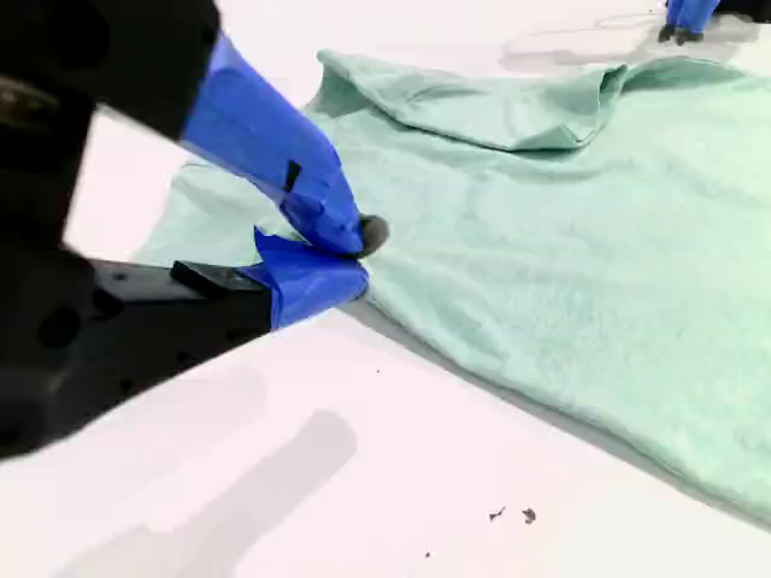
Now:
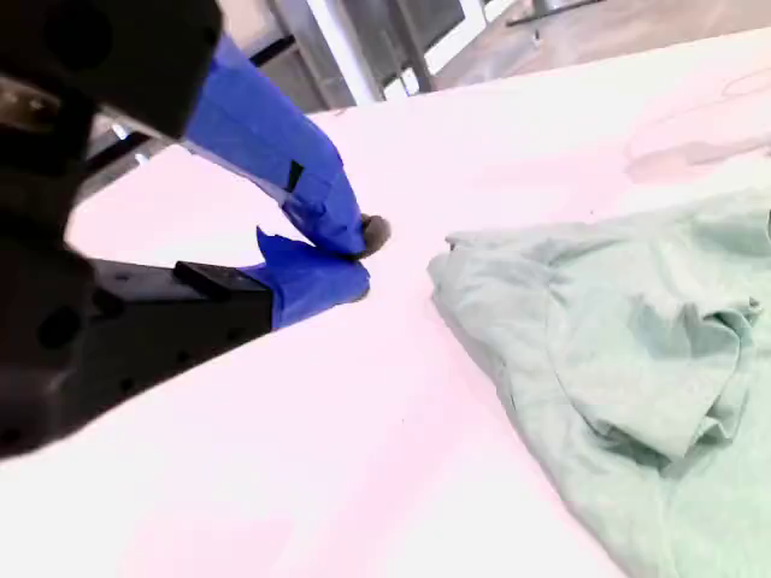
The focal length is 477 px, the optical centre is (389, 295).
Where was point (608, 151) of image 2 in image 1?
[492, 48]
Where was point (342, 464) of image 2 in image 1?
[148, 227]
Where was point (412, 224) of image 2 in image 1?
[293, 72]
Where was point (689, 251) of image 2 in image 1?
[536, 107]
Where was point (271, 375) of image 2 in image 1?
[92, 161]
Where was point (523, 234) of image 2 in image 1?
[396, 69]
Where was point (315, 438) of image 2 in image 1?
[124, 208]
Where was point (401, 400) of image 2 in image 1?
[232, 186]
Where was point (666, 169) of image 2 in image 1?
[535, 64]
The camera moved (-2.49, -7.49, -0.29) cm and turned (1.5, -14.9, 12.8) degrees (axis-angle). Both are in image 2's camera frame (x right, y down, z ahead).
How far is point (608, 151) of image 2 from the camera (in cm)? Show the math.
In image 1: (492, 48)
Lens distortion: small
Without the rotation = (492, 48) rotated by (-1.5, 14.9, -12.8) degrees = (566, 13)
Parallax in y = 13 - 151 = -138 px
Pixels from centre = 13 - 295 = -282 px
Depth = (focal length · move down - pixels from centre · move ahead) / parallax = (477 · (-7.49) - (-282) · (-0.29)) / (-138) = (-3572.73 - 81.78) / (-138) = -3654.51 / (-138) = 26.5 cm
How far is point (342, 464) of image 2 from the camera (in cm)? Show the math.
In image 1: (148, 227)
Lens distortion: small
Without the rotation = (148, 227) rotated by (-1.5, 14.9, -12.8) degrees = (281, 282)
Parallax in y = 282 - 464 = -182 px
Pixels from centre = 282 - 295 = -13 px
Depth = (focal length · move down - pixels from centre · move ahead) / parallax = (477 · (-7.49) - (-13) · (-0.29)) / (-182) = (-3572.73 - 3.77) / (-182) = -3576.5 / (-182) = 19.7 cm
